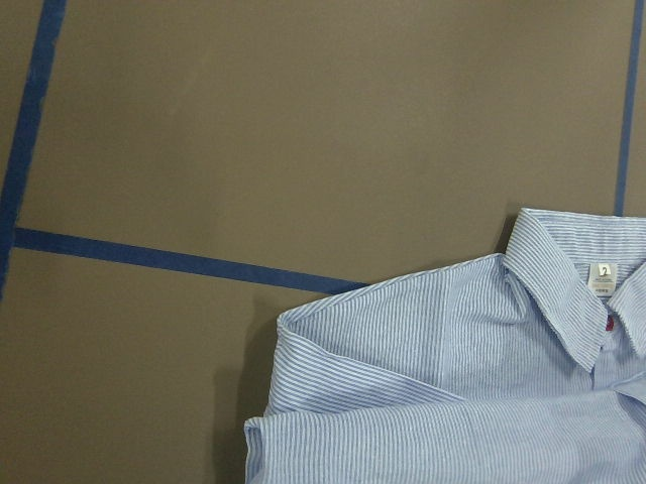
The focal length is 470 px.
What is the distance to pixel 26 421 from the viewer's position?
23.0cm

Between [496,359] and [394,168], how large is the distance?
0.486ft

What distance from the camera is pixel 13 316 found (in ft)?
0.752

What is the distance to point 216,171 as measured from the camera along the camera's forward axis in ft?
0.858

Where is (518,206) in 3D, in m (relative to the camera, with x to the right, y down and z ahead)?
(0.137, -0.027, 0.329)

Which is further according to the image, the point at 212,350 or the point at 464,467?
the point at 464,467

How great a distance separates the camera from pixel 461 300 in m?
0.309

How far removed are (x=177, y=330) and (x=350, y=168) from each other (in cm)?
13.8

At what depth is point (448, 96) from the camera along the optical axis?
311 mm

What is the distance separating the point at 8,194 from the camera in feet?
0.751

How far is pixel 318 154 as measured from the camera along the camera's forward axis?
28.1cm

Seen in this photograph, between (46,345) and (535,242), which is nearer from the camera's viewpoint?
(46,345)

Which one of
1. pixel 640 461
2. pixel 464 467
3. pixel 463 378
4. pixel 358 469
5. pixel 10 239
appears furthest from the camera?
pixel 640 461

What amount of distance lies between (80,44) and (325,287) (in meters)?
0.185

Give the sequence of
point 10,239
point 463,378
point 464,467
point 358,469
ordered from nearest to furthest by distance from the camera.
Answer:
point 10,239
point 358,469
point 464,467
point 463,378

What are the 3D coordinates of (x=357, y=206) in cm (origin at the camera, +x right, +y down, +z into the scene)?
(2.1, -2.4, 28.9)

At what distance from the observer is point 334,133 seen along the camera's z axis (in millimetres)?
285

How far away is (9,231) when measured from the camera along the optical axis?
0.229 metres

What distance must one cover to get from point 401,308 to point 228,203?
12.4 centimetres

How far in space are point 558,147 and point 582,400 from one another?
0.603 ft

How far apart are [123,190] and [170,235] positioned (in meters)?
0.033

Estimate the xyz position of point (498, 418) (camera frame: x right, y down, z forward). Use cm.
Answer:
(11.3, 11.3, 30.4)
